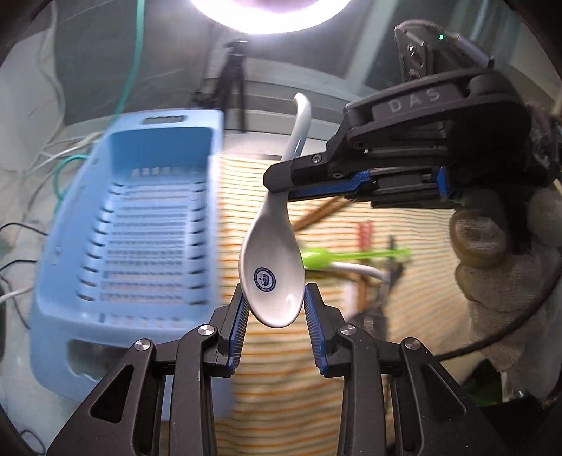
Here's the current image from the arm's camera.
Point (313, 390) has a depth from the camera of 152 millimeters.
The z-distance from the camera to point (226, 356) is 69 millimeters.
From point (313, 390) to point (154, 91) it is 537 millimeters.
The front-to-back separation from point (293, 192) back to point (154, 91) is 176 millimeters.
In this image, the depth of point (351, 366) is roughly 62 millimeters.
